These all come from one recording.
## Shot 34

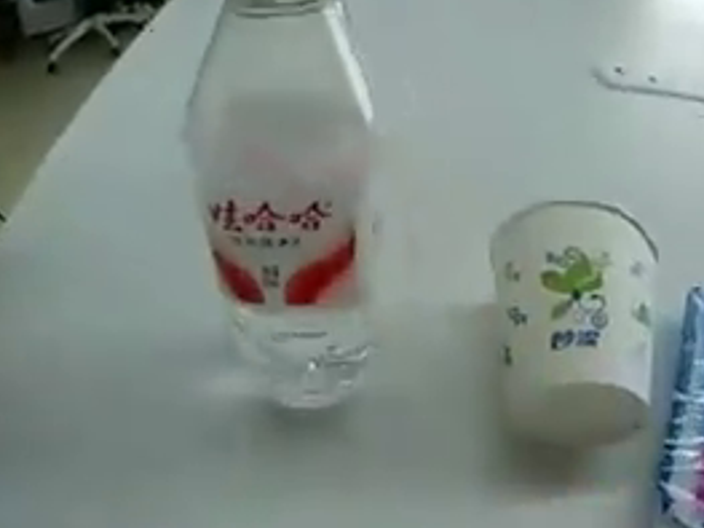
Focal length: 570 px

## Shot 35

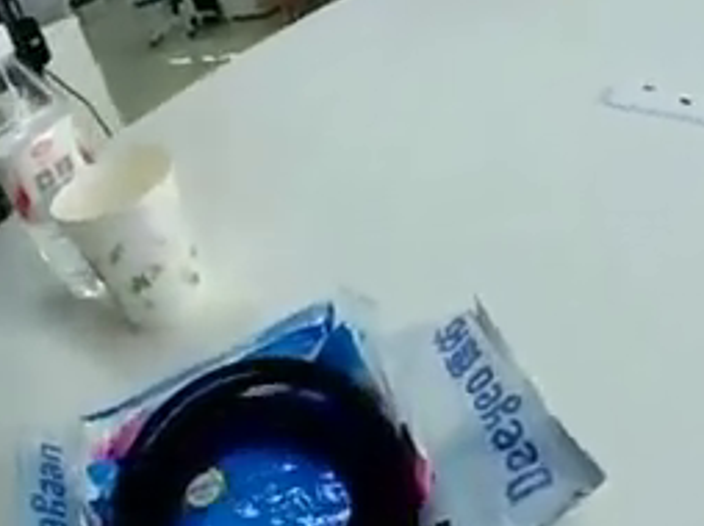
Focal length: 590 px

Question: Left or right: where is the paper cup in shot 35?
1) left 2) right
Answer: 1

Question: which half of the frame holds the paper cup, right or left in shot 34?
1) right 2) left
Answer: 1

